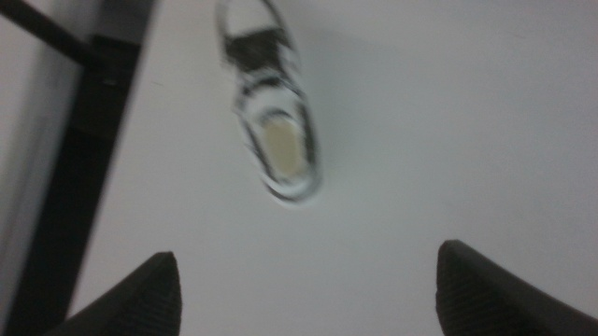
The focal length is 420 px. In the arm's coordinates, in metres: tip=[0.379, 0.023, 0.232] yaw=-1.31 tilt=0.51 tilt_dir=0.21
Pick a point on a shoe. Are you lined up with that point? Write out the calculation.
Shoe: at (276, 112)
Where the gripper would land: (300, 247)
Offset right in the picture ≈ -0.014 m
Offset up in the picture ≈ 0.094 m
Picture right, in the arm's axes = (cos(yaw), sin(yaw)) = (cos(-1.31), sin(-1.31)) = (0.258, -0.966)
Picture up, in the arm's axes = (-sin(yaw), cos(yaw)) = (0.966, 0.258)
Move = offset right * picture right + offset up * picture up = -0.014 * (0.258, -0.966) + 0.094 * (0.966, 0.258) = (0.087, 0.038) m
Goal = tip + move = (0.379, 0.023) + (0.087, 0.038) = (0.466, 0.061) m
Distance to move = sqrt(0.087^2 + 0.038^2) = 0.095 m
Lined up (within 0.02 m)? 0.095 >= 0.02, so no
